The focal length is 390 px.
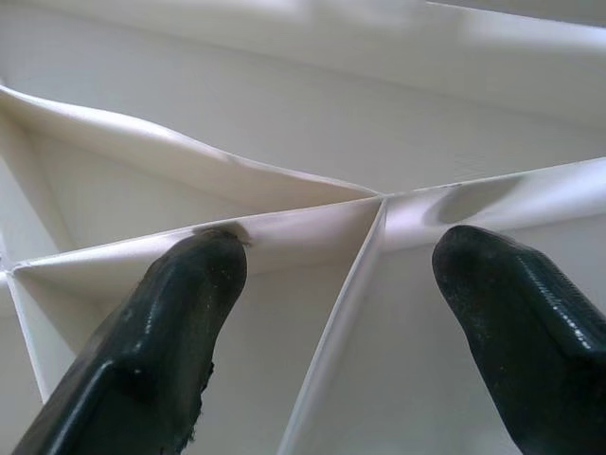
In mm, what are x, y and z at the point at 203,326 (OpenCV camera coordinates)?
(-20, 19, 73)

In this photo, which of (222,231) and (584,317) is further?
(222,231)

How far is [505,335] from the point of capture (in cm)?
7.1

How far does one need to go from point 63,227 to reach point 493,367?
0.142 metres

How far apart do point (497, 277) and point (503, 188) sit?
0.034 metres

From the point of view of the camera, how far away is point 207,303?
7.6 centimetres

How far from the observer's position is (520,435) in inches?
2.72

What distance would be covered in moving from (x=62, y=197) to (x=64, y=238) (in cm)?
1.8

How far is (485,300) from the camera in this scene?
7.8 centimetres

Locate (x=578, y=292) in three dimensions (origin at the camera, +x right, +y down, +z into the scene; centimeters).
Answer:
(4.5, 1.1, 6.4)

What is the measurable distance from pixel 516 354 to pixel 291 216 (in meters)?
0.054

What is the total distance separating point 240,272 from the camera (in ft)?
0.314

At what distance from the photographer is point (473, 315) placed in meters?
0.083

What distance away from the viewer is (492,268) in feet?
0.243

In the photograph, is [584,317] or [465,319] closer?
[584,317]

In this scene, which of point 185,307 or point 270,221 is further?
point 270,221

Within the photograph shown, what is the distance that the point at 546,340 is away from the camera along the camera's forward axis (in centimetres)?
6.1

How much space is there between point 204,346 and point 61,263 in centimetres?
5.1

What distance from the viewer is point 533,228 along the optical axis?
11.2cm

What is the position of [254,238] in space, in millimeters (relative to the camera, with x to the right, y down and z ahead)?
(-13, 3, 97)

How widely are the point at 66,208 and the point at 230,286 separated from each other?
8.9 cm
